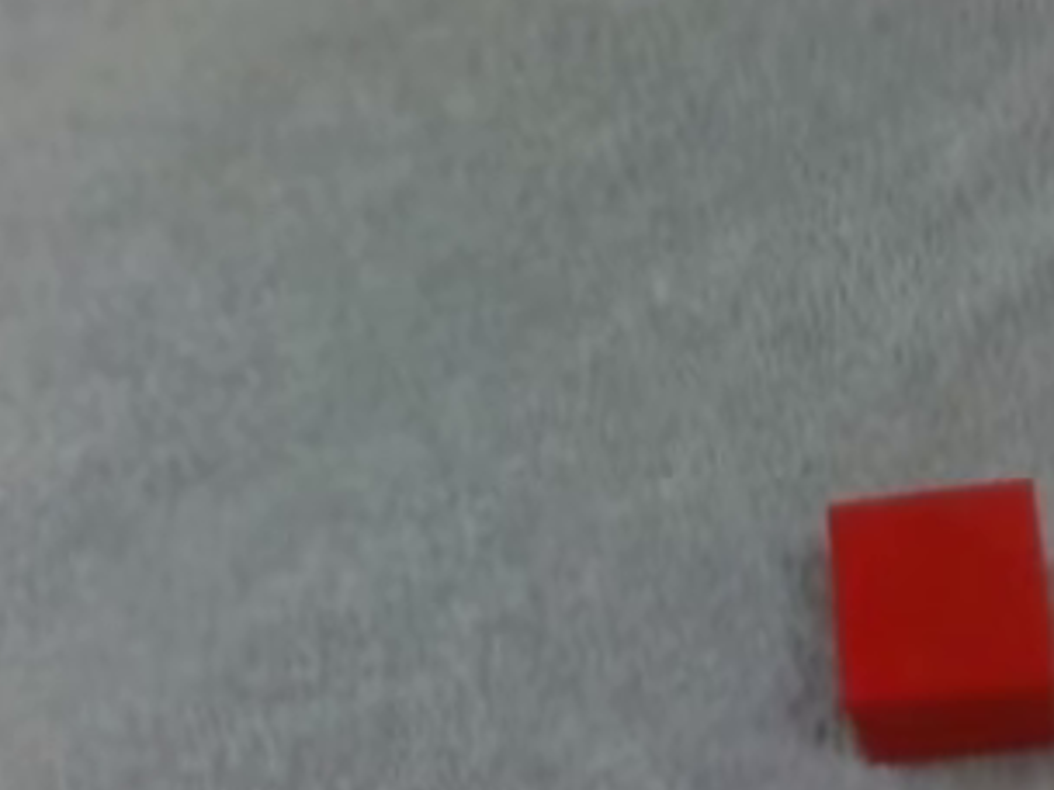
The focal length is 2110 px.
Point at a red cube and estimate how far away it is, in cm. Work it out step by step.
Location: (948, 646)
Edges: (929, 490), (958, 755)
Size in the image = √((958 − 929)² + (755 − 490)²) = 267 px
Physical size ≈ 5.1 cm
Distance from the camera = focal length × physical size ÷ size in the image = 2110 × 5.1 ÷ 267 = 40.3 cm
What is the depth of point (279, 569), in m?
0.453
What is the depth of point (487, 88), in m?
0.492
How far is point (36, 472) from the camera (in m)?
0.474
